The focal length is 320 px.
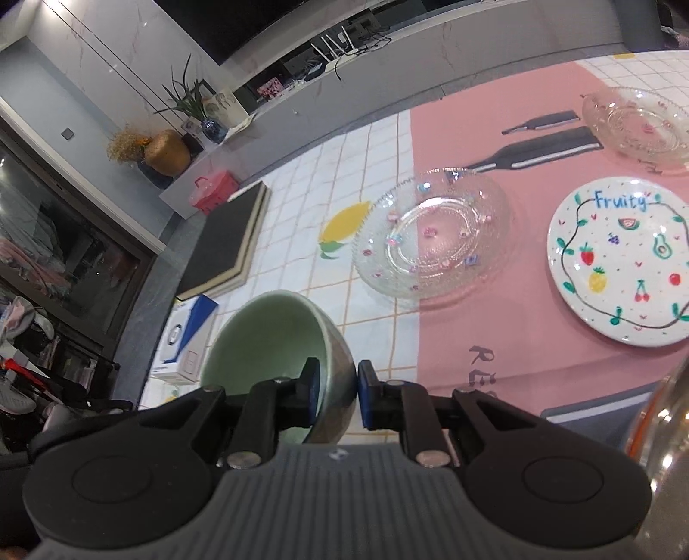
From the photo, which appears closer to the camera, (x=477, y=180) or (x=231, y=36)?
(x=477, y=180)

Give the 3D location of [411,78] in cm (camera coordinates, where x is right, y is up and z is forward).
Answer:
(31.8, 95.4, 120.4)

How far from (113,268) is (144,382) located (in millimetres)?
1285

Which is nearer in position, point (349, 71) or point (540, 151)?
point (540, 151)

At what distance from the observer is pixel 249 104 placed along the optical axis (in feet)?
5.248

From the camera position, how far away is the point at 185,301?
44.3 cm

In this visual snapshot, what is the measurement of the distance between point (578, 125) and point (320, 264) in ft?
1.036

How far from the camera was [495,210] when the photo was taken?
240 millimetres

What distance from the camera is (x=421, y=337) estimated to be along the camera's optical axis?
22.4 cm

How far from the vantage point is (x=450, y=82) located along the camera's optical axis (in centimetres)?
117.6

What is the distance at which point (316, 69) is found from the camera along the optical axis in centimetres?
131.2

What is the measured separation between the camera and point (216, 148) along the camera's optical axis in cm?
160.9

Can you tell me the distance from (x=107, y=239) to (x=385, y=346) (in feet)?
7.960

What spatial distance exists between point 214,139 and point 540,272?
186.0 cm

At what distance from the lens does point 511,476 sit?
0.048 meters

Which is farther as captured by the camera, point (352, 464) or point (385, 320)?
point (385, 320)

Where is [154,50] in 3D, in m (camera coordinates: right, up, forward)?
(-1.057, 1.367, 1.223)
